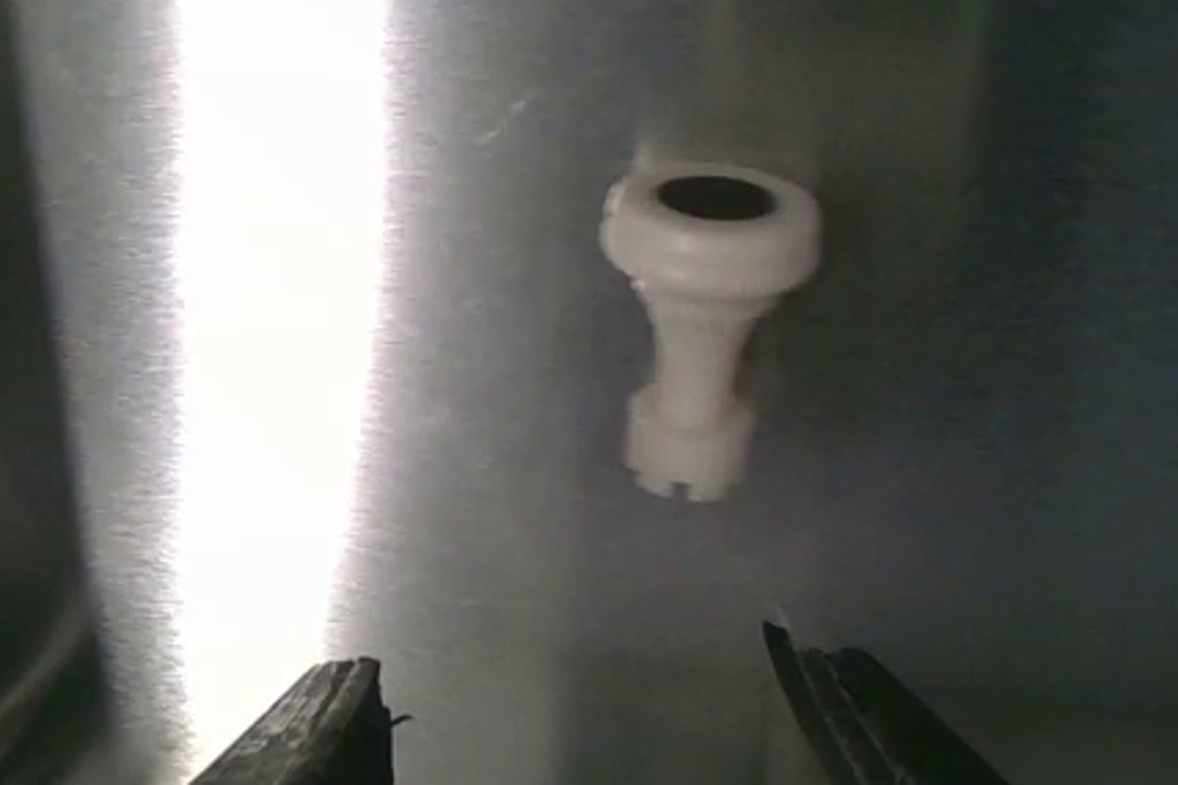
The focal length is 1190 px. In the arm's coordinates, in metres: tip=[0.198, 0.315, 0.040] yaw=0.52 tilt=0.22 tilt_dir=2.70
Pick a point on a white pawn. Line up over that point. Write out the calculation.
White pawn: at (711, 224)
Spot straight below the gripper: (635, 565)
Offset right in the image: about 0.008 m
Offset up in the image: about 0.038 m
Image right, in the arm's axes = (cos(yaw), sin(yaw)) = (cos(0.52), sin(0.52)) = (0.868, 0.497)
Image up, in the arm's axes = (-sin(yaw), cos(yaw)) = (-0.497, 0.868)
Move = offset right * image right + offset up * image up = 0.008 * (0.868, 0.497) + 0.038 * (-0.497, 0.868) = (-0.012, 0.037) m
Target = tip + move = (0.198, 0.315) + (-0.012, 0.037) = (0.186, 0.352) m
Length of the move = sqrt((-0.012)^2 + 0.037^2) = 0.039 m
Lined up to begin with (within 0.02 m)? 0.039 >= 0.02, so no
